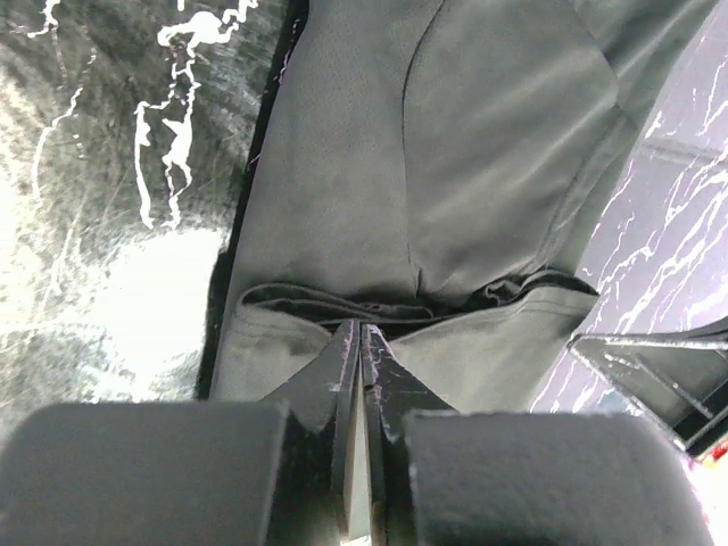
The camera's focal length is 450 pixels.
Q1. Depth check: is the point at (187, 183) in front of the point at (212, 313) from the camera's point of view?
A1. Yes

Q2. For this image, determine the depth of the point at (282, 220). Answer in a sentence.
A2. The depth is 17.9 cm.

Q3. Can you tell me which is farther away, the point at (94, 218) or the point at (604, 397)? Answer in a sentence.
A3. The farther one is the point at (604, 397).

